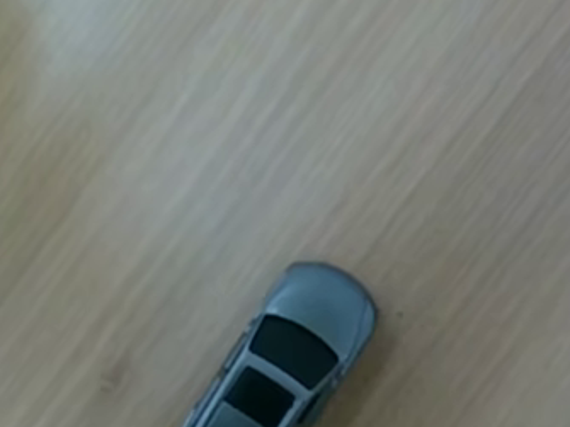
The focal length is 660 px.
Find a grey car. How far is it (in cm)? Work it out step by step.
Position in the image: (271, 390)
Edge pixels: (225, 361), (315, 419)
Apparent size = sqrt((315 - 225)^2 + (419 - 361)^2) = 107 px
Physical size: about 2.5 cm
Depth = focal length * physical size / apparent size = 660 * 2.5 / 107 = 15.4 cm
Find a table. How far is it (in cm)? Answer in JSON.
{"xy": [552, 125], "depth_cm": 16.8}
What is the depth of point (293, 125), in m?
0.18
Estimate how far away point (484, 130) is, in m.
0.17
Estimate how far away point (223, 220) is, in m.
0.18
